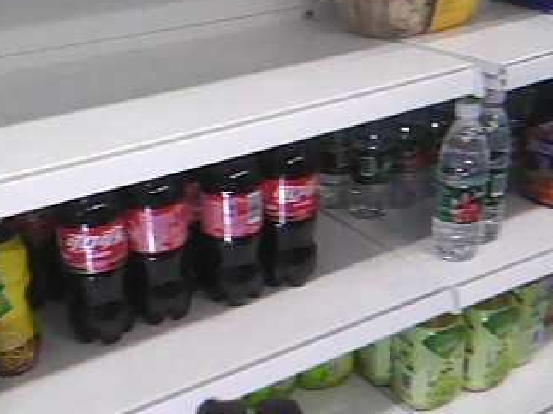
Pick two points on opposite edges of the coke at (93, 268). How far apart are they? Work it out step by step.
Actual size ≈ 6.8 cm
Endpoints: (64, 273), (123, 265)
Size in pixels = √((123 − 64)² + (273 − 265)²) = 60 px
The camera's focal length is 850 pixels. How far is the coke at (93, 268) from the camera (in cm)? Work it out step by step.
Distance from the camera = focal length × actual size / size in pixels = 850 × 6.8 / 60 = 96.3 cm
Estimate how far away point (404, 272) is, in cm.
115.6
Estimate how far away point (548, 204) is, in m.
1.321
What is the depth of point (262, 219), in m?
1.064
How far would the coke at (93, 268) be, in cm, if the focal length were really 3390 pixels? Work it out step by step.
Distance from the camera = focal length × actual size / size in pixels = 3390 × 6.8 / 60 = 384.2 cm
